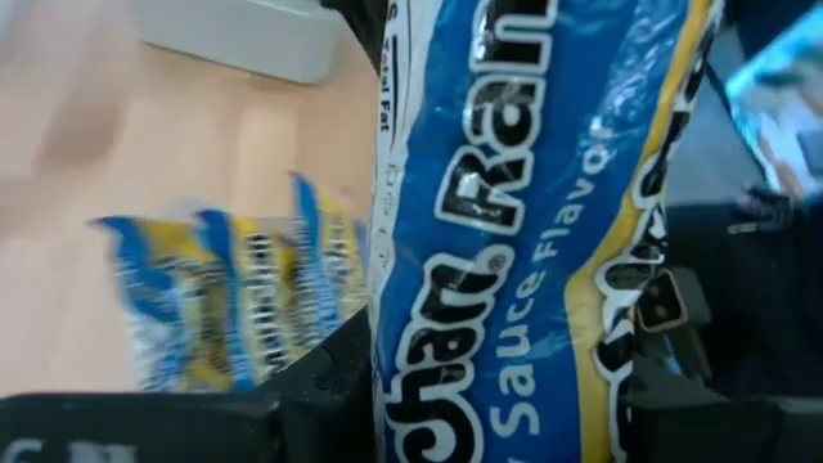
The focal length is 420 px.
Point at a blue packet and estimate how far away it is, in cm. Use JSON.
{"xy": [538, 90], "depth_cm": 5.3}
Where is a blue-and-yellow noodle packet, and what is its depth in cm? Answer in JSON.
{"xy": [170, 272], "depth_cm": 19.7}
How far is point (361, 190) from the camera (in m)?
0.363
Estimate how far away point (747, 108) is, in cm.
215.7
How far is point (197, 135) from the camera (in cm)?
35.1
